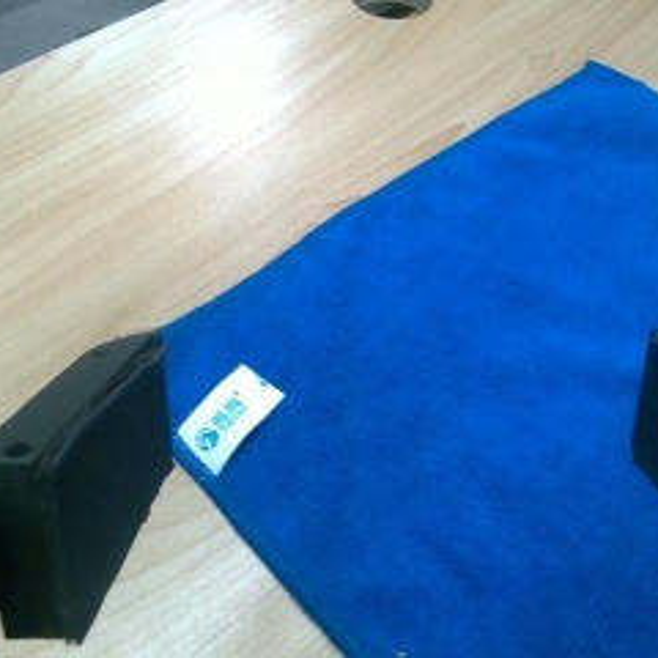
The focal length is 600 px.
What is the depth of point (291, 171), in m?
0.27
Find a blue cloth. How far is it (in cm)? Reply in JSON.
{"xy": [440, 500], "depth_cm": 19.1}
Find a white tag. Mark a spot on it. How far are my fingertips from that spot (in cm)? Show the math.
Where the fingertips would meet: pixel (388, 368), depth ~ 11.4 cm
White tag: pixel (242, 401), depth ~ 20.8 cm
Ahead = object depth - fingertip depth = 20.8 - 11.4 = 9.4 cm
Right of the fingertips ~ -4.3 cm
Down from the fingertips ~ 1.8 cm
Distance = sqrt(ahead**2 + right**2 + down**2) = sqrt(9.4**2 + (-4.3)**2 + 1.8**2) = 10.5 cm
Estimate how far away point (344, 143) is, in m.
0.28
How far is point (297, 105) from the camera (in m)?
0.30
